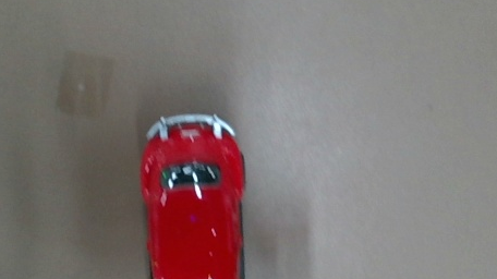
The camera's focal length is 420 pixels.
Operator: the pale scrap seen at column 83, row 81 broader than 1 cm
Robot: yes
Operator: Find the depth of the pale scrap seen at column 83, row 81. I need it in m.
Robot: 0.195
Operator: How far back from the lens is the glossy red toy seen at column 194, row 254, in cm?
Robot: 17.3
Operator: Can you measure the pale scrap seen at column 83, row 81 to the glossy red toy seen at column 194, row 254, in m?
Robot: 0.095
